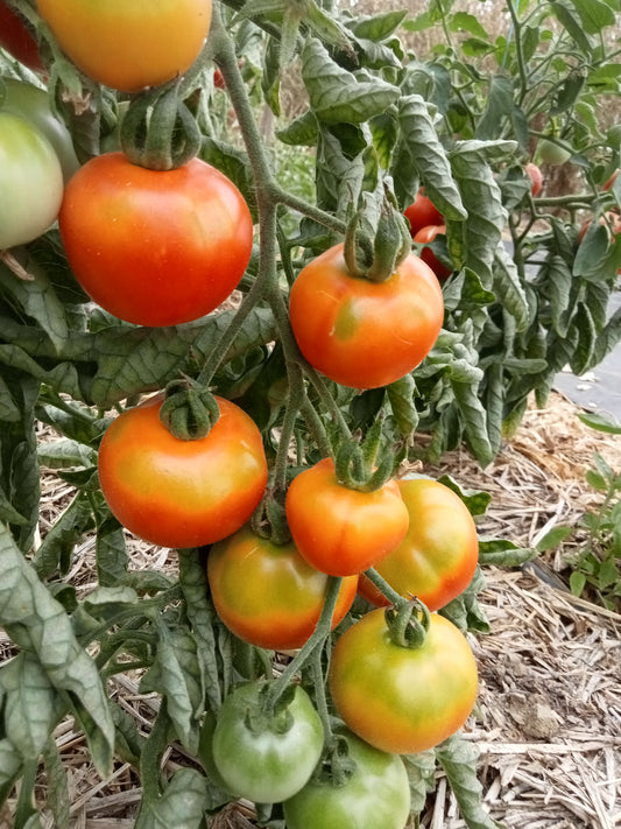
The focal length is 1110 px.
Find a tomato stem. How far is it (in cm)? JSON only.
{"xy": [310, 641], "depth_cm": 42.6}
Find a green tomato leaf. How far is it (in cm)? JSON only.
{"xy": [429, 157], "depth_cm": 47.1}
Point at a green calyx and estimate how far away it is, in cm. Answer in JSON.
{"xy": [376, 243], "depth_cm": 39.4}
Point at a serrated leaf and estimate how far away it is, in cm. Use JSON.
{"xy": [202, 624], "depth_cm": 45.7}
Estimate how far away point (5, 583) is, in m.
0.38
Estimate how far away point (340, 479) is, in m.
0.41
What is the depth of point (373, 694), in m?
0.45
